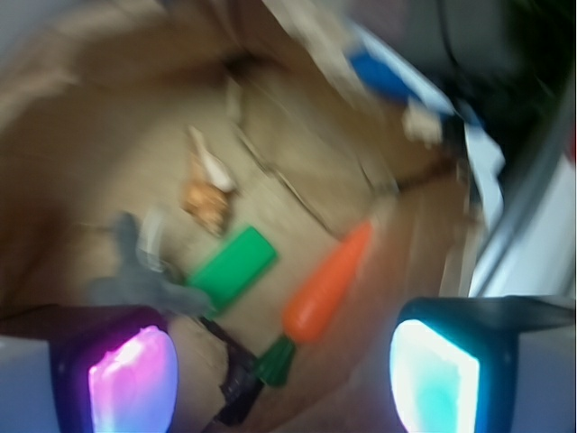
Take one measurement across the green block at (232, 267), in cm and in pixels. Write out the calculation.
Real size: about 2.9 cm
Opposite edges: (218, 252), (249, 285)
Size in pixels = sqrt((249 - 218)^2 + (285 - 252)^2) = 45 px
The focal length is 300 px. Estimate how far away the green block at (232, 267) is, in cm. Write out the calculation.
Distance from the camera = focal length * real size / size in pixels = 300 * 2.9 / 45 = 19.3 cm
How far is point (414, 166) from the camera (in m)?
0.183
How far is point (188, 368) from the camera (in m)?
0.190
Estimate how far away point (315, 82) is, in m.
0.220
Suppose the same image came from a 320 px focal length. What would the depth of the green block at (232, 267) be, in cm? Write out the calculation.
Distance from the camera = focal length * real size / size in pixels = 320 * 2.9 / 45 = 20.6 cm
